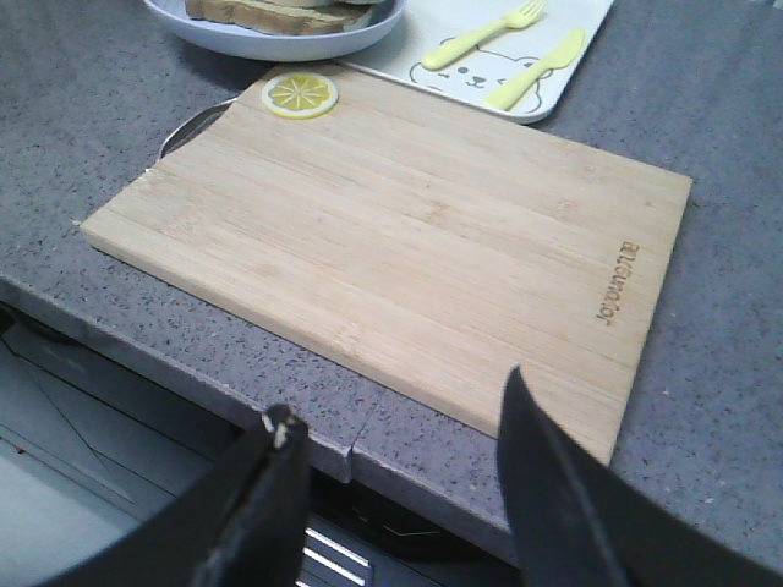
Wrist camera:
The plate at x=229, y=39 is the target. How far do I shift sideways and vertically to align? 125mm left and 80mm up.
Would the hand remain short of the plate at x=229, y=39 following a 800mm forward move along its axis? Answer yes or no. No.
